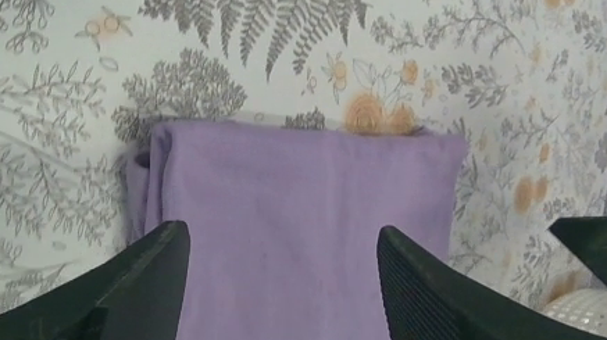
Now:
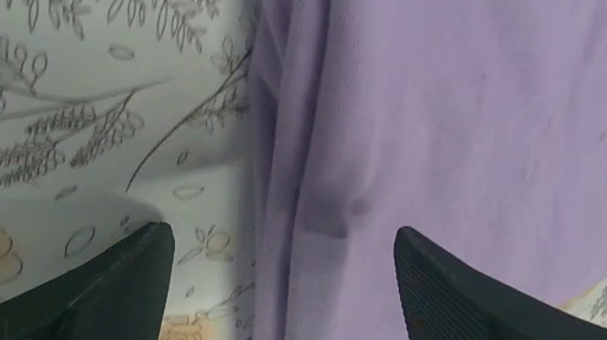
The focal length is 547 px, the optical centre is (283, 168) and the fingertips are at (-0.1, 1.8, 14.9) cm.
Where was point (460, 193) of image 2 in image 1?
[265, 326]
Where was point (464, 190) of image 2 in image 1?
[267, 324]
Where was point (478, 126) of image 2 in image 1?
[268, 283]
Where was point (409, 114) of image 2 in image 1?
[216, 274]
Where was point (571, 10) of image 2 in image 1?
[316, 216]
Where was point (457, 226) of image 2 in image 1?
out of view
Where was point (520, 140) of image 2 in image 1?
[303, 293]
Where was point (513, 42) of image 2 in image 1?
[281, 236]
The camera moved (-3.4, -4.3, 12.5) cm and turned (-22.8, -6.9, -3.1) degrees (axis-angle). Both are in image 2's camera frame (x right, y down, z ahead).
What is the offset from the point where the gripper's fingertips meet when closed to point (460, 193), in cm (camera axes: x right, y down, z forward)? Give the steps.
Match in image 1: (265, 326)
Lens distortion: small
With the camera's turn undone = (265, 326) rotated by (22.8, 6.9, 3.1) degrees = (329, 104)
Shift in x = 329 - 460 = -131 px
Pixels from centre = 329 - 283 = 46 px
Depth = (focal length * move right - pixels from centre * move ahead) / shift = (547 * (-3.4) - 46 * 12.5) / (-131) = (-1859.8 - 575) / (-131) = -2434.8 / (-131) = 18.6 cm
Right of the camera = (x - centre x) * depth / focal length = (460 - 283) * 18.6 / 547 = 6.0 cm
Down from the camera = (y - centre y) * depth / focal length = (193 - 168) * 18.6 / 547 = 0.9 cm
Offset = (right, down, depth) - fingertips = (6.0, 0.9, 18.6) - (-0.1, 1.8, 14.9) = (6.1, -0.9, 3.7) cm
Between the fingers? no
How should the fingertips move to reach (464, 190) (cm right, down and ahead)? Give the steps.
Match in image 1: (267, 324)
Lens distortion: small
With the camera's turn undone = (267, 324) rotated by (22.8, 6.9, 3.1) degrees = (331, 103)
Shift in x = 331 - 464 = -133 px
Pixels from centre = 331 - 283 = 48 px
Depth = (focal length * move right - pixels from centre * move ahead) / shift = (547 * (-3.4) - 48 * 12.5) / (-133) = (-1859.8 - 600) / (-133) = -2459.8 / (-133) = 18.5 cm
Right of the camera = (x - centre x) * depth / focal length = (464 - 283) * 18.5 / 547 = 6.1 cm
Down from the camera = (y - centre y) * depth / focal length = (190 - 168) * 18.5 / 547 = 0.7 cm
Offset = (right, down, depth) - fingertips = (6.1, 0.7, 18.5) - (-0.1, 1.8, 14.9) = (6.2, -1.1, 3.6) cm
Between the fingers? no
